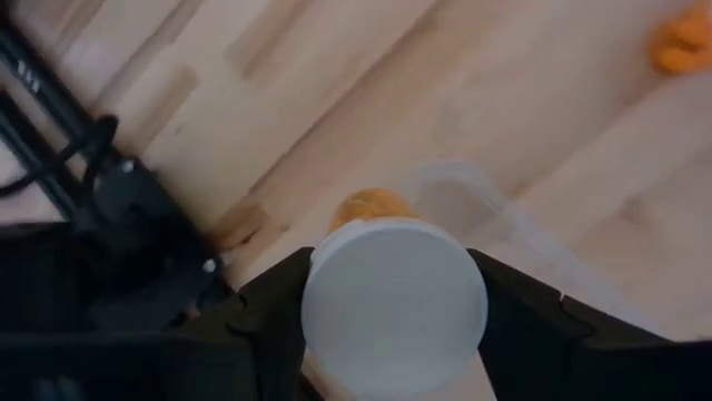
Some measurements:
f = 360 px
Operator: Looking at this photo, what's the depth of the spot at pixel (453, 322) (inches)? Roughly is fine.
Robot: approx. 3 in
Operator: Distance of the spot at pixel (542, 182) relative to the spot at pixel (201, 76) (inches)? Roughly is fine.
Robot: approx. 10 in
Operator: Measure the straight-line distance from the spot at pixel (190, 69) to the spot at pixel (435, 371). Use inches. Roughly is fine.
Robot: approx. 11 in
Operator: For this image, determine the depth of the spot at pixel (190, 69). Use inches. Roughly is fine.
Robot: approx. 11 in
